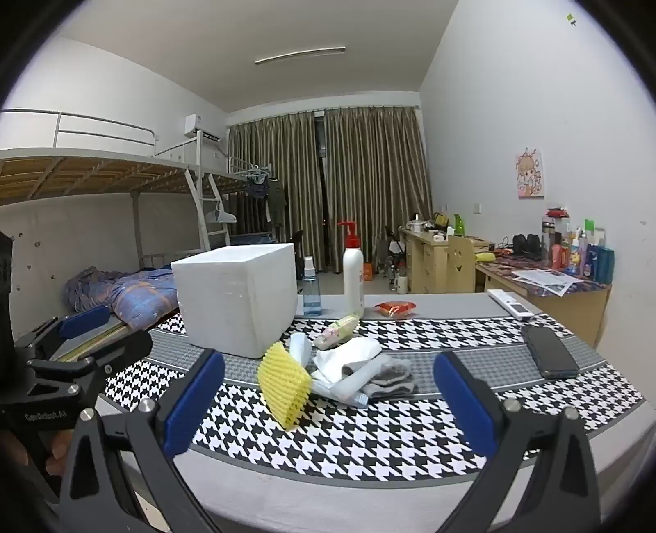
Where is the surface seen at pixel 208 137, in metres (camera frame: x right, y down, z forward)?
(-1.909, -2.258, 3.201)

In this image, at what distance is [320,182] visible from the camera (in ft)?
12.621

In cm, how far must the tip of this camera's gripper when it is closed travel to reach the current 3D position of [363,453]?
15.4

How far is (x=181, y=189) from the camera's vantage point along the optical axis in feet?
8.581

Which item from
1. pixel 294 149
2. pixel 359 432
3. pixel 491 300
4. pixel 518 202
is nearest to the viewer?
pixel 359 432

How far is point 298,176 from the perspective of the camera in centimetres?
385.0

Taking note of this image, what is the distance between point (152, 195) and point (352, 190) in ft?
9.473

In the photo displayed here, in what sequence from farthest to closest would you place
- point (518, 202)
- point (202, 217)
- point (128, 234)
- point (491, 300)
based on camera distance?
point (128, 234)
point (202, 217)
point (518, 202)
point (491, 300)

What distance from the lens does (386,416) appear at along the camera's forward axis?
0.249 m

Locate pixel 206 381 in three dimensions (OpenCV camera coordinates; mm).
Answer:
(-50, 42, 88)

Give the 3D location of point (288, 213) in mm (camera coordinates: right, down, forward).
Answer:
(-668, -1083, 4014)

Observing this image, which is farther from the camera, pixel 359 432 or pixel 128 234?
pixel 128 234

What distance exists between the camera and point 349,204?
12.610ft

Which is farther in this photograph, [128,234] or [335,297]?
[128,234]

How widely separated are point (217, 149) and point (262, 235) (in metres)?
1.793

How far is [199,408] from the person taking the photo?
0.079 meters

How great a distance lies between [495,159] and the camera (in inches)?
59.86

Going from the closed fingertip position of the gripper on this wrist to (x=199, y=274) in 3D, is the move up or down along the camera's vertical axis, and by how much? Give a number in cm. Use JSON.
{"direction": "up", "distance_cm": 4.3}

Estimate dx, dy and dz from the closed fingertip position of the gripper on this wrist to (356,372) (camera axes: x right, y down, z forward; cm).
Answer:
(3.4, 8.0, 16.9)

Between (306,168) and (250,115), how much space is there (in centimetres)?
156.7

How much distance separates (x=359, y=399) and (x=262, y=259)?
0.807ft

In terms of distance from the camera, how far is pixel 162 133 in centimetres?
229.5

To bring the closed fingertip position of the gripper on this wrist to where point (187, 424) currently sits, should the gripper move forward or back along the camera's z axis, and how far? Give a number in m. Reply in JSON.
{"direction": "back", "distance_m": 0.061}

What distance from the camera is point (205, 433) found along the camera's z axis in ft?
0.716

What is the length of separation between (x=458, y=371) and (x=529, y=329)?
1.432 ft

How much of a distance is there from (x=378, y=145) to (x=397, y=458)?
4134 mm

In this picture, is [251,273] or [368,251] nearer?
[251,273]
